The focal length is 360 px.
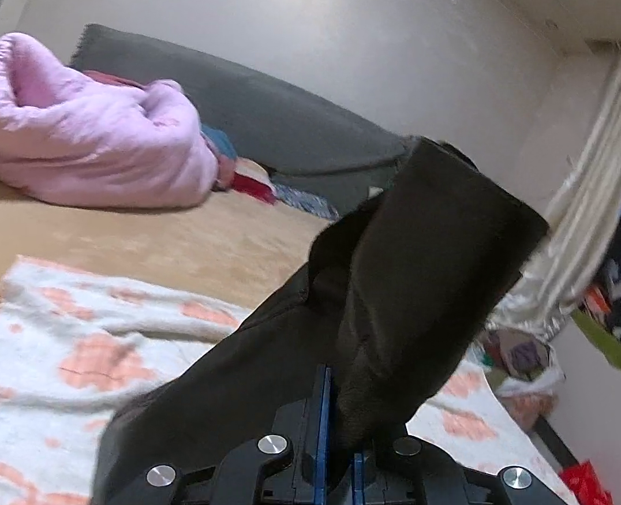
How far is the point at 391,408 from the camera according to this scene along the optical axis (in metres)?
0.080

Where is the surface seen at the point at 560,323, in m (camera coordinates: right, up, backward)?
(1.420, -0.371, -1.629)

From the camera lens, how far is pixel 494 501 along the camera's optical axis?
0.055 m

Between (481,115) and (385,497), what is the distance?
2686 millimetres

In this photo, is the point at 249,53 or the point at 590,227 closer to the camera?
the point at 590,227

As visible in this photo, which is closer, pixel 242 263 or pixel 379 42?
pixel 242 263

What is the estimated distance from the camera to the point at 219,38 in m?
1.820

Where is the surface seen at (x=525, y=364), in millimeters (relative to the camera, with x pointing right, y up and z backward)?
(1017, -512, -1399)

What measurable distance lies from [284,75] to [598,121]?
1938 millimetres

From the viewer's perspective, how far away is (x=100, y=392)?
0.334 m

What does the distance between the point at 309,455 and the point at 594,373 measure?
201.8 centimetres

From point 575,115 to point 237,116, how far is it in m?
2.284

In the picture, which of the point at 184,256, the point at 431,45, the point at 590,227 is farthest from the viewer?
the point at 431,45

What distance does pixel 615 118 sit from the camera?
1.418 m

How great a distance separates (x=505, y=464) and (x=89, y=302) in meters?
0.758

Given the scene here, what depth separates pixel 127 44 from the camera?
1.585m

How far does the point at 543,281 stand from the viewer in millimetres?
1635

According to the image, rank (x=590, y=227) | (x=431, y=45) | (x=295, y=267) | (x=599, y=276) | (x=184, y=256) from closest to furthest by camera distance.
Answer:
(x=184, y=256), (x=295, y=267), (x=590, y=227), (x=599, y=276), (x=431, y=45)

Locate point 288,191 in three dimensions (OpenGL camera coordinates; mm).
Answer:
(-121, 331, -1898)

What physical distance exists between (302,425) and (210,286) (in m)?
0.653

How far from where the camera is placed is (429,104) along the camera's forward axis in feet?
7.050

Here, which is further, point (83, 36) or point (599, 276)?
point (599, 276)

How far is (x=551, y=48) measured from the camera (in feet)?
6.824
